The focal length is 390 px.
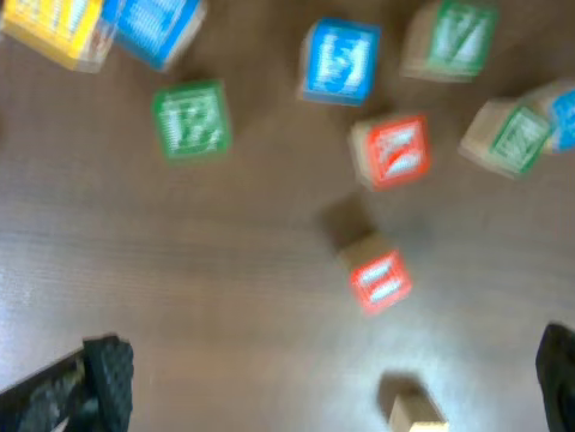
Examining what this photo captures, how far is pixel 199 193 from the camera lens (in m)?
0.228

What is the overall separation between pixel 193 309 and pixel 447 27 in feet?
0.701

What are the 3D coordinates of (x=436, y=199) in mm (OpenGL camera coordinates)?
(96, 10, -242)

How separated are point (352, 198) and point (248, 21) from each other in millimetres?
113

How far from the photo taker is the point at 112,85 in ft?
0.677

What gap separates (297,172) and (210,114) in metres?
0.064

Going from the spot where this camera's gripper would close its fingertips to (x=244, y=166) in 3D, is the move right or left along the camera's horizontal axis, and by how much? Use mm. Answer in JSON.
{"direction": "left", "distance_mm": 31}

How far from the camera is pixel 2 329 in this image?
0.242 m

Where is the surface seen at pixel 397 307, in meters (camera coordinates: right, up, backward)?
(0.077, -0.064, -0.265)

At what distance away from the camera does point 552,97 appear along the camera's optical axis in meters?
0.199

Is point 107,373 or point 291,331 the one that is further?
point 291,331

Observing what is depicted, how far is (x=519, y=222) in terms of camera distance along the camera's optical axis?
25.4cm

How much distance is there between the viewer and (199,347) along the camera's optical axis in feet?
0.851

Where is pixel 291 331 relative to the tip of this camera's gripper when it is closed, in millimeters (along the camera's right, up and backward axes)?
(-4, -44, -168)

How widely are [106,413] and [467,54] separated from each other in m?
0.204

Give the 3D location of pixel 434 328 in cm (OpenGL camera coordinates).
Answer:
(10.7, -8.1, -27.4)

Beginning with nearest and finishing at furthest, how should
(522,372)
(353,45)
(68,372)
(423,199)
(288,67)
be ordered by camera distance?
(68,372), (353,45), (288,67), (423,199), (522,372)

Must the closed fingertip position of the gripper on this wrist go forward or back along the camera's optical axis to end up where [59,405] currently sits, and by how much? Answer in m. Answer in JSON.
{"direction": "back", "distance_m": 0.021}

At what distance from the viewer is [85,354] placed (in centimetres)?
8.3

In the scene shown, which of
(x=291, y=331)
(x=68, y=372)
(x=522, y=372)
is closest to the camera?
(x=68, y=372)

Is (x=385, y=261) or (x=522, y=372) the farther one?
(x=522, y=372)

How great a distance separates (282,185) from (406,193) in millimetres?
78

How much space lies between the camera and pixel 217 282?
246 mm

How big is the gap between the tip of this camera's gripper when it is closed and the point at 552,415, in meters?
0.054

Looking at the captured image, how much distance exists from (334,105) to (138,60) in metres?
0.104

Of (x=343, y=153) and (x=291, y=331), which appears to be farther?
(x=291, y=331)

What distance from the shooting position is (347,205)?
0.238 metres
